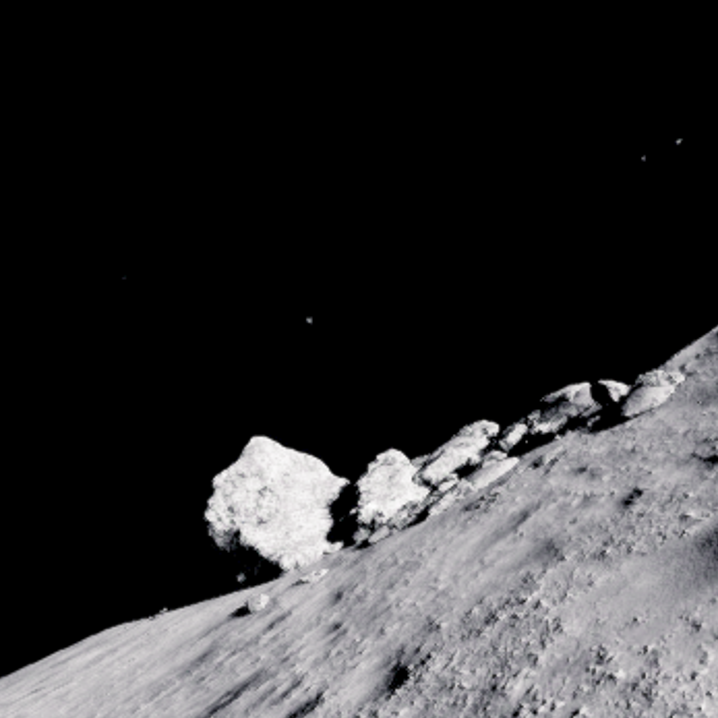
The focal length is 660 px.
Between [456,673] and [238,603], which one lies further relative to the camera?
[238,603]

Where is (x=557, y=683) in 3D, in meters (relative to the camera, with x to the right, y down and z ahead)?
(1.35, 2.19, 4.27)

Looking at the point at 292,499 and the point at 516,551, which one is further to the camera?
the point at 292,499

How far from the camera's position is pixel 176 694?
9107 millimetres

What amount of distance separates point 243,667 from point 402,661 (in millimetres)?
3348

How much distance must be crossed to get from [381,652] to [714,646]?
398cm

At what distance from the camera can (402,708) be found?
527 centimetres

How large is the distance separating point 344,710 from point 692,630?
3.20 meters

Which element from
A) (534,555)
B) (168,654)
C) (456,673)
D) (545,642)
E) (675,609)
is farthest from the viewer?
(168,654)

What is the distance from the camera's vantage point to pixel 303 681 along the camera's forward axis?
727 cm

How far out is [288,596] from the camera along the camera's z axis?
11.7 m

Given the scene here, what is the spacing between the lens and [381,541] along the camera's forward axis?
1247cm

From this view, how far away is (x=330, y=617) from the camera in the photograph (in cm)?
924

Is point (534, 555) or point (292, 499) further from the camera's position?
point (292, 499)

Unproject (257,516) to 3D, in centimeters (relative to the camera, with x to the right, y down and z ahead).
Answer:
(-206, 346, 1497)

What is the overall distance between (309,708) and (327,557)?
23.2 ft

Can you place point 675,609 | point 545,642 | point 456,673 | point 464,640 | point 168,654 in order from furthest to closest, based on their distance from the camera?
point 168,654, point 464,640, point 456,673, point 545,642, point 675,609

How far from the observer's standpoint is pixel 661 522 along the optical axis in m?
6.03

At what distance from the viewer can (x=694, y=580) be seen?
4.55m

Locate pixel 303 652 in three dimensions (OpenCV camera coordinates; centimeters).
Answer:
(-60, 359, 827)

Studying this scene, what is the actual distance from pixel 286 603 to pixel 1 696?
6227 mm

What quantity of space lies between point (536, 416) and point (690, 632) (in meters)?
10.6

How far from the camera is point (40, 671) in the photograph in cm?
1446
